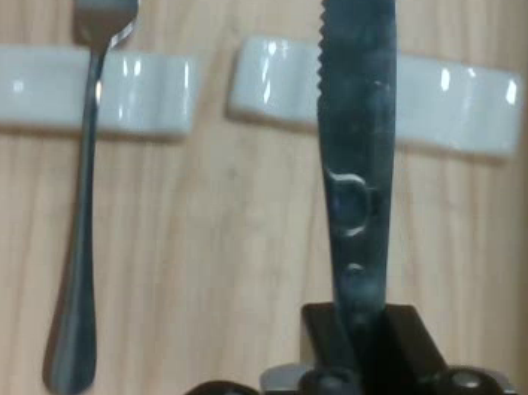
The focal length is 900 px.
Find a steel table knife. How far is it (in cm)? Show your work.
Position in the image: (358, 148)
Edge pixels: (318, 96), (396, 96)
Size in pixels = 396 - 318 = 78 px
True size: about 1.5 cm
Distance from the camera = focal length * true size / size in pixels = 900 * 1.5 / 78 = 17.3 cm
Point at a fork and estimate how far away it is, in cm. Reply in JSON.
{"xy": [88, 131], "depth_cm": 38.1}
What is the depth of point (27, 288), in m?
0.379
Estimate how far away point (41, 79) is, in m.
0.386
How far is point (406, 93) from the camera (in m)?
0.371
